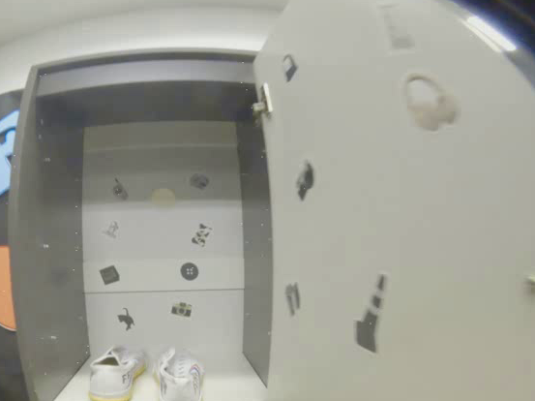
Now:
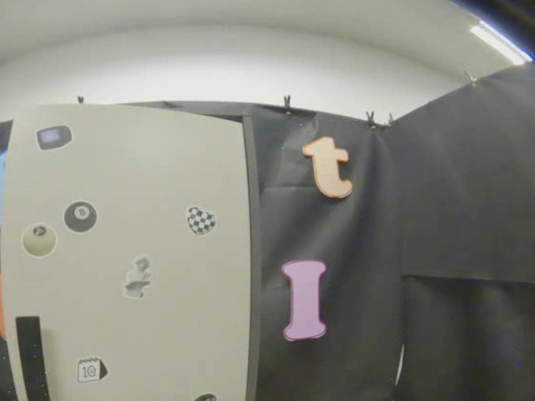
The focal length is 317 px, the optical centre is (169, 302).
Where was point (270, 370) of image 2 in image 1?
hidden
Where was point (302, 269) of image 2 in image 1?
hidden
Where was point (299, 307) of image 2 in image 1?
hidden
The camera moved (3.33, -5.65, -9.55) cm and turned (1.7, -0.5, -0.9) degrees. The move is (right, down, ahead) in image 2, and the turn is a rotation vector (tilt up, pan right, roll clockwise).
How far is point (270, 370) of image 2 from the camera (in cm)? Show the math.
Same point in image 1: hidden, so can't triangulate
Estimated depth ≈ 106.3 cm
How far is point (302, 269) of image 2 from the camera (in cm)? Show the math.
Same point in image 1: hidden, so can't triangulate
Estimated depth ≈ 101.1 cm
